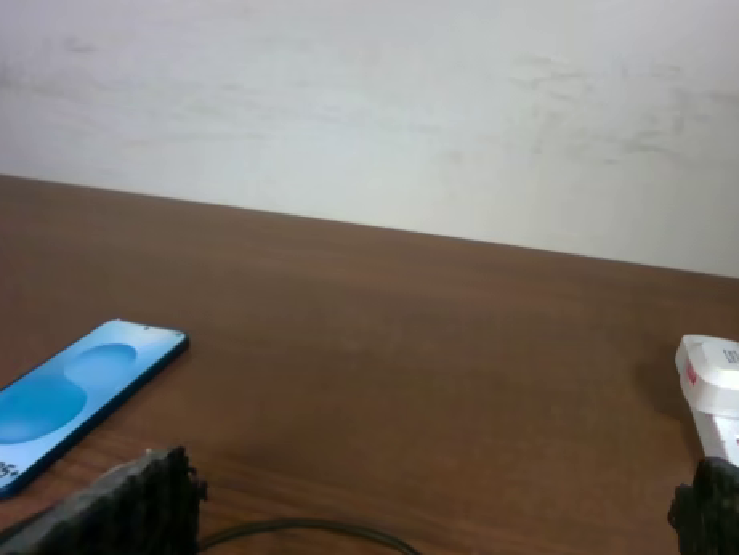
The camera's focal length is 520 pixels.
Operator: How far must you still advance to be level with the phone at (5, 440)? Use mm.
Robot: 161 mm
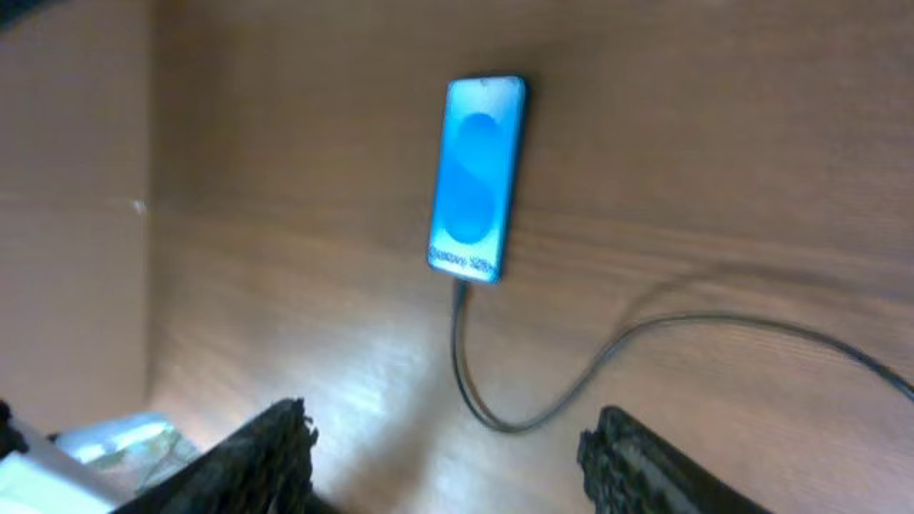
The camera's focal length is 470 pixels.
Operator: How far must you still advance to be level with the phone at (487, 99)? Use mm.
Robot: 308 mm
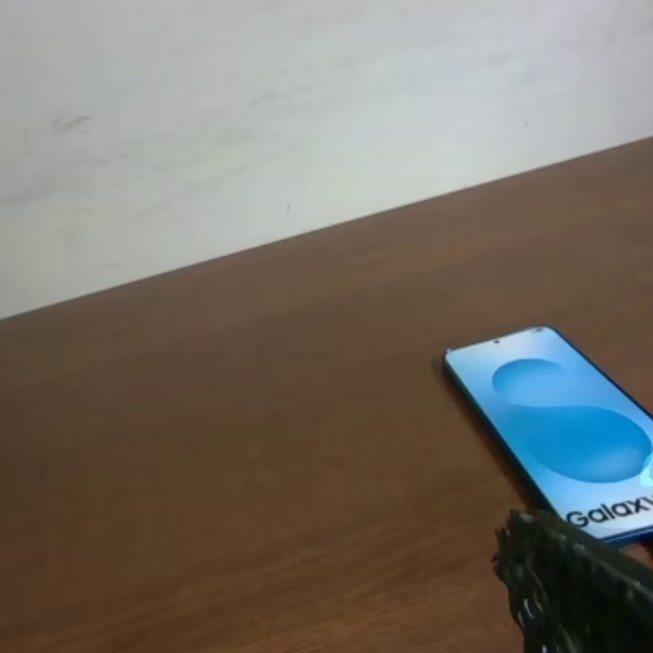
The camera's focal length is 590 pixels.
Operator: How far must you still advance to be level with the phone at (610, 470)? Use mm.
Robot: 153 mm
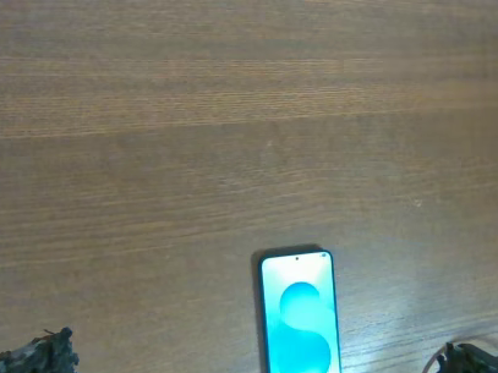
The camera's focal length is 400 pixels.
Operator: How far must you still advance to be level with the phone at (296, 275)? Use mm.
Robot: 247 mm
